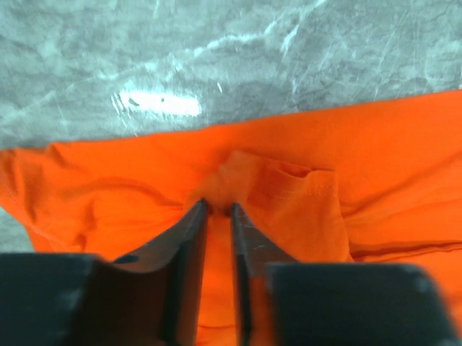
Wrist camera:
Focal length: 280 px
Moving straight along its axis, the tool tip reaches the level of the orange fabric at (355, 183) after 5cm.
Measured left/right from the fingertips, the orange fabric sits 10cm right.
